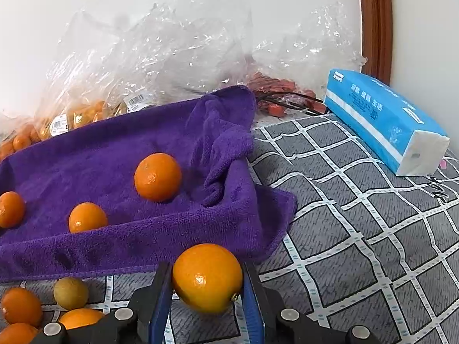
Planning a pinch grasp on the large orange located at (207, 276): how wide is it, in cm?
Best guess: 3.2 cm.
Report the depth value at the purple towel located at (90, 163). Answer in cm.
It's about 27.0 cm away.
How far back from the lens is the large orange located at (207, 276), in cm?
The depth is 10.0 cm.
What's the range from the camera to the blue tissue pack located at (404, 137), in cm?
Approximately 15.4 cm.
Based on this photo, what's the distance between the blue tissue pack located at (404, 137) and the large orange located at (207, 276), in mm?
It's about 207 mm.
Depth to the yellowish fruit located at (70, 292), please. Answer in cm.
Somewhere near 13.0 cm.
